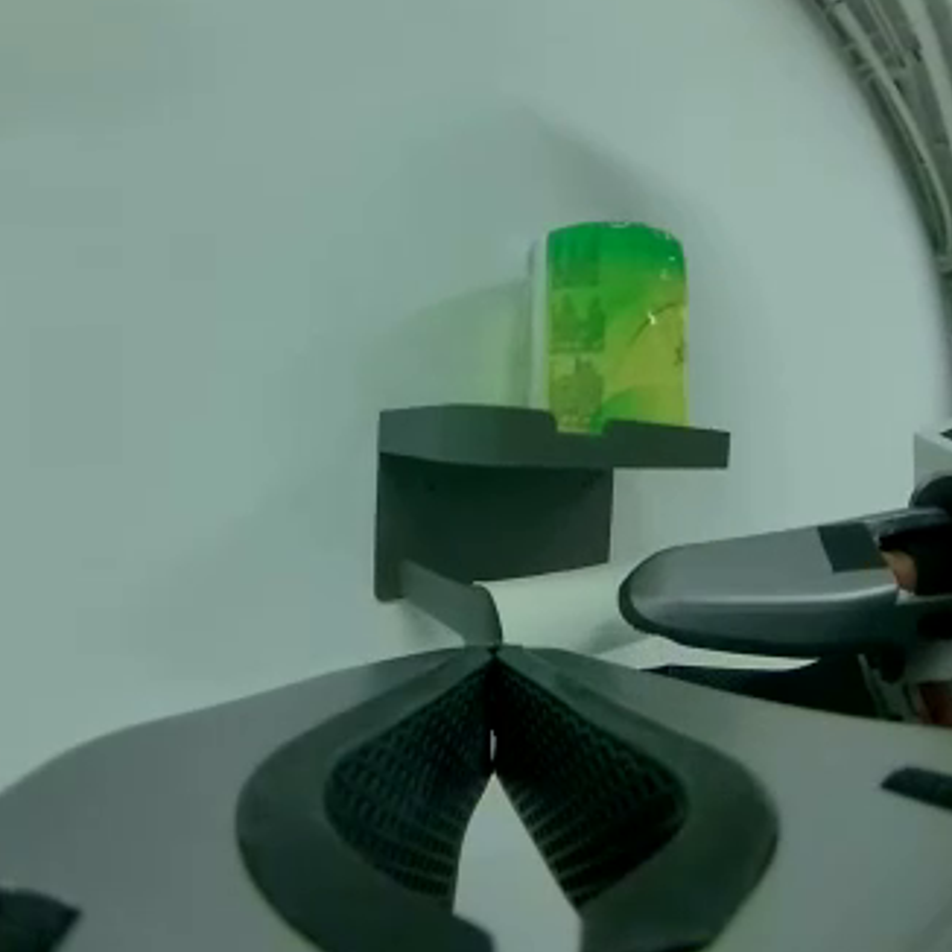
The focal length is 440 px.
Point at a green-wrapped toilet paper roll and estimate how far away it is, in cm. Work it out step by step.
Pixel: (608, 281)
Endpoints: (532, 327), (684, 327)
Size in the image = 684 - 532 = 152 px
Real size ≈ 7.3 cm
Distance = focal length × real size / size in the image = 440 × 7.3 / 152 = 21.1 cm
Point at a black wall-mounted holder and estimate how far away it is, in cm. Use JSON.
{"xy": [486, 494], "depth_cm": 24.6}
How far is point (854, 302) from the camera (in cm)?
61.9
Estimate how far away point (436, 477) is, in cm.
23.0
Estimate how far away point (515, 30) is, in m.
0.258
